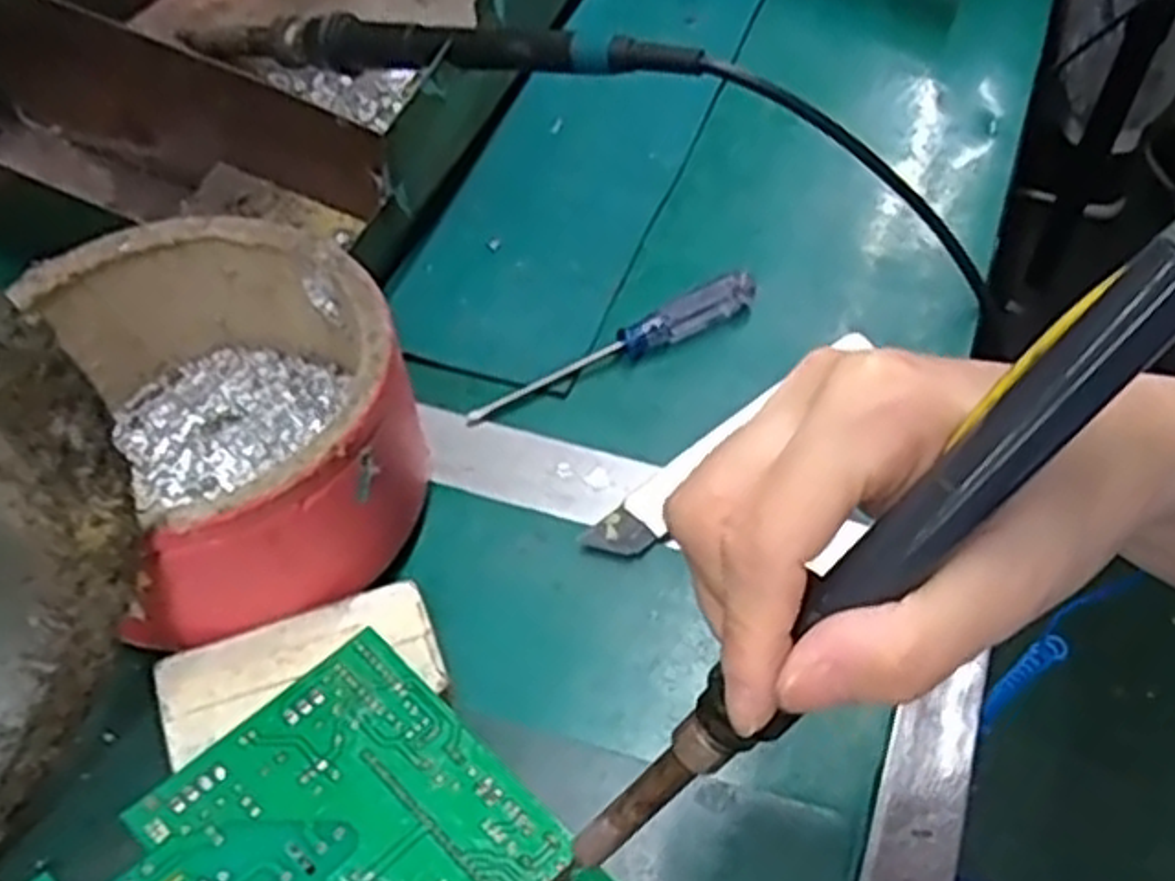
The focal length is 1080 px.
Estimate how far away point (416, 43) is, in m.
0.40
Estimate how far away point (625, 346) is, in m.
0.38
